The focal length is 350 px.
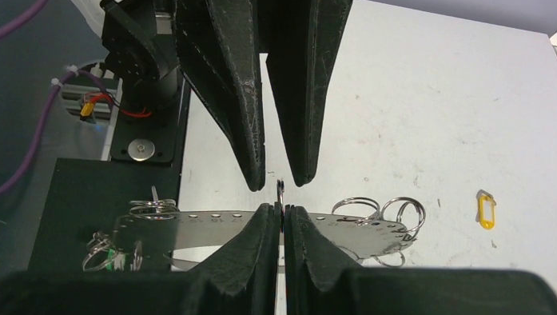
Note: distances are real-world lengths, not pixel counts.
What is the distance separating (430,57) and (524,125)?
197 mm

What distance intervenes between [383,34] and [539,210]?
0.373m

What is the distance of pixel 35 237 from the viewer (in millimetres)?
352

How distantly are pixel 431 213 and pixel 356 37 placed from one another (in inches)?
12.35

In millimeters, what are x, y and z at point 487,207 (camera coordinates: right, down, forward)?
(299, 72, 484)

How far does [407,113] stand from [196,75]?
442 millimetres

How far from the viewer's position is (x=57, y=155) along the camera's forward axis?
0.395 meters

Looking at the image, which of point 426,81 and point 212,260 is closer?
point 212,260

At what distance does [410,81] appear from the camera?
22.30 inches

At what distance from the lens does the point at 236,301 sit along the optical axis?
0.173ft

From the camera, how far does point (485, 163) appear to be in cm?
52.1

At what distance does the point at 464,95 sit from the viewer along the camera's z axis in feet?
1.899

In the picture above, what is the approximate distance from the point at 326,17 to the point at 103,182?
1.113 feet

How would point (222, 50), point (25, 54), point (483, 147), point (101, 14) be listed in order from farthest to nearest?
point (483, 147) > point (25, 54) > point (101, 14) > point (222, 50)

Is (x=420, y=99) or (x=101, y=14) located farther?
(x=420, y=99)

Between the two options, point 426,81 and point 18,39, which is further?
point 426,81

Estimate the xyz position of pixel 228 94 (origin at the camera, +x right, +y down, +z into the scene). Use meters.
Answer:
(-0.021, -0.027, 0.153)

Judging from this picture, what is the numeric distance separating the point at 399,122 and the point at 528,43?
0.403m

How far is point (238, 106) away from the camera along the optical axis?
0.139 m

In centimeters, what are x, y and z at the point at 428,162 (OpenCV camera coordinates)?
(22.0, 0.8, 49.9)

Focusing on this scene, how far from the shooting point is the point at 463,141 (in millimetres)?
533

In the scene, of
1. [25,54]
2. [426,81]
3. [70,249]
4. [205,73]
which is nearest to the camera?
[205,73]

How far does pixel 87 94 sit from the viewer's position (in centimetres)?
41.9
